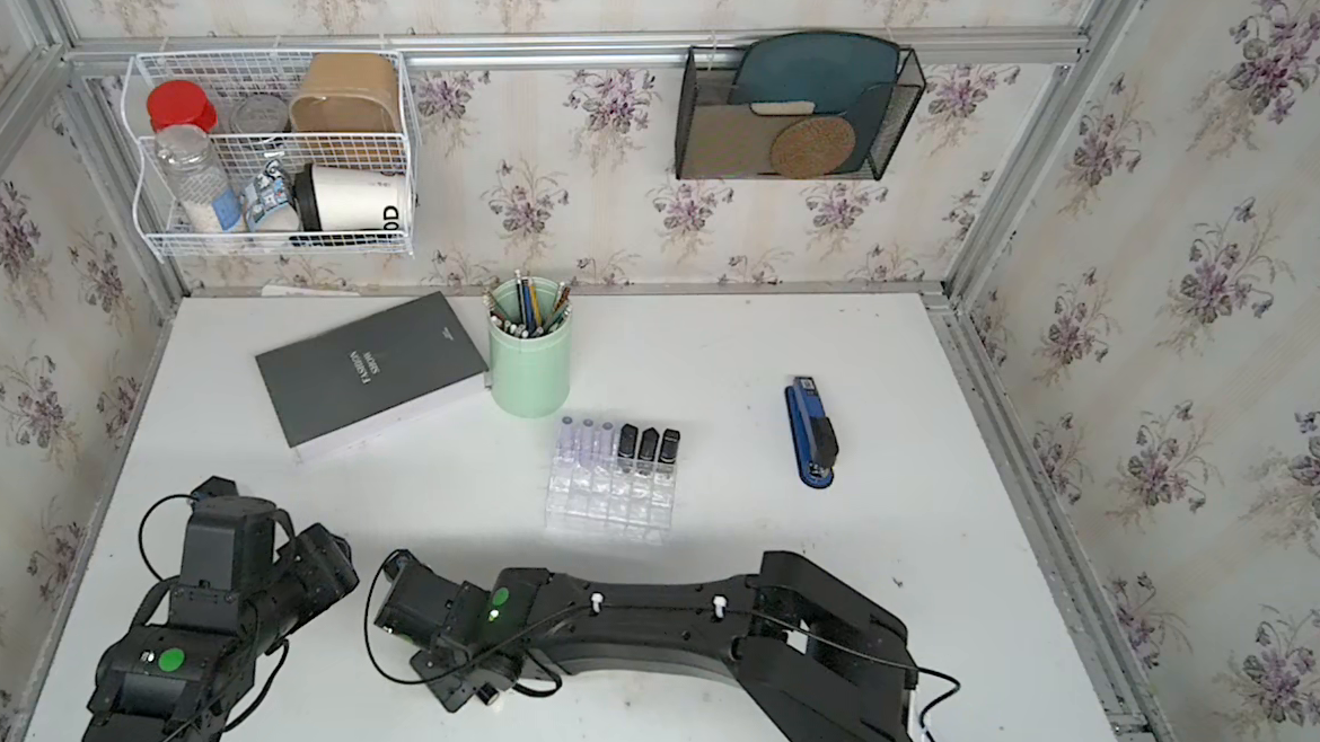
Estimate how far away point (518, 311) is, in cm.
103.9
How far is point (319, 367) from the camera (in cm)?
109.3
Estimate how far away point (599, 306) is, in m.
1.243
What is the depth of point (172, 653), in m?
0.522
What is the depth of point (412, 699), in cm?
87.9
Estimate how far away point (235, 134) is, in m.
0.941
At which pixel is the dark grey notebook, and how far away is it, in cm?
(318, 383), 107.3 cm
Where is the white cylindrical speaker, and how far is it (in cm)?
(327, 200), 95.2 cm
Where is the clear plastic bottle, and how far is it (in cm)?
(191, 161), 85.8 cm
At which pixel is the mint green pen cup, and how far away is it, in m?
(529, 330), 0.952 m
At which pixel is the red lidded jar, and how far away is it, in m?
(173, 103), 0.933 m
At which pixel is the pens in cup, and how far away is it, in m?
(525, 318), 1.044 m
